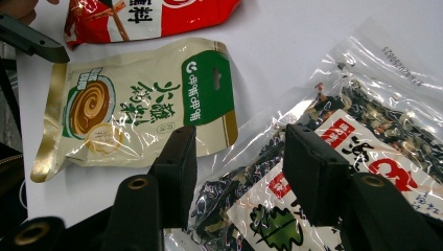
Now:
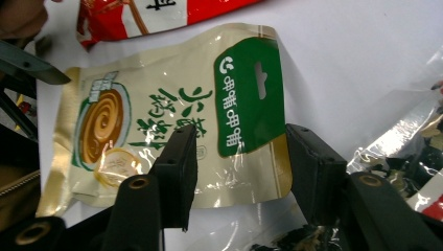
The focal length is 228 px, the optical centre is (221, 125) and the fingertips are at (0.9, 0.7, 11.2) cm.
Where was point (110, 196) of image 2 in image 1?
[97, 160]
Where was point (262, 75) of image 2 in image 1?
[218, 75]
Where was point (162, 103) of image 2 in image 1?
[140, 92]
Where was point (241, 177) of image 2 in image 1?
[200, 139]
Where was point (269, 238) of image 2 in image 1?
[217, 175]
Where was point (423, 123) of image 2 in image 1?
[308, 105]
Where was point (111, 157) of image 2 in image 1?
[99, 129]
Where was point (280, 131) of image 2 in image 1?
[230, 108]
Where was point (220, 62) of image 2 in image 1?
[187, 64]
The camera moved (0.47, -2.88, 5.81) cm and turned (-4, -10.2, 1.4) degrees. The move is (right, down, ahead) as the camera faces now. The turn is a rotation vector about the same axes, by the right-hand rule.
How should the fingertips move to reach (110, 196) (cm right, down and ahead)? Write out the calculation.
Same point in image 1: (97, 160)
Lens distortion: small
Corrected for the turn = (97, 160) rotated by (4, 10.2, -1.4) degrees = (147, 144)
Shift in y = 144 - 196 = -52 px
Pixels from centre = 144 - 125 = 19 px
Depth = (focal length * move down - pixels from centre * move ahead) / shift = (228 * (-2.88) - 19 * 5.81) / (-52) = (-656.64 - 110.39) / (-52) = -767.03 / (-52) = 14.8 cm
Right of the camera = (x - centre x) * depth / focal length = (110 - 221) * 14.8 / 228 = -7.2 cm
Down from the camera = (y - centre y) * depth / focal length = (196 - 125) * 14.8 / 228 = 4.6 cm
From the fingertips = (right, down, depth) - fingertips = (-7.2, 4.6, 14.8) - (0.9, 0.7, 11.2) = (-8.1, 3.9, 3.6) cm
Between the fingers? no
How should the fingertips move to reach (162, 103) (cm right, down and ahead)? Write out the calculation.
Same point in image 1: (140, 92)
Lens distortion: small
Corrected for the turn = (140, 92) rotated by (4, 10.2, -1.4) degrees = (182, 79)
Shift in y = 79 - 103 = -24 px
Pixels from centre = 79 - 125 = -46 px
Depth = (focal length * move down - pixels from centre * move ahead) / shift = (228 * (-2.88) - (-46) * 5.81) / (-24) = (-656.64 - (-267.26)) / (-24) = -389.38 / (-24) = 16.2 cm
Right of the camera = (x - centre x) * depth / focal length = (162 - 221) * 16.2 / 228 = -4.2 cm
Down from the camera = (y - centre y) * depth / focal length = (103 - 125) * 16.2 / 228 = -1.6 cm
From the fingertips = (right, down, depth) - fingertips = (-4.2, -1.6, 16.2) - (0.9, 0.7, 11.2) = (-5.1, -2.3, 5.0) cm
Between the fingers? no
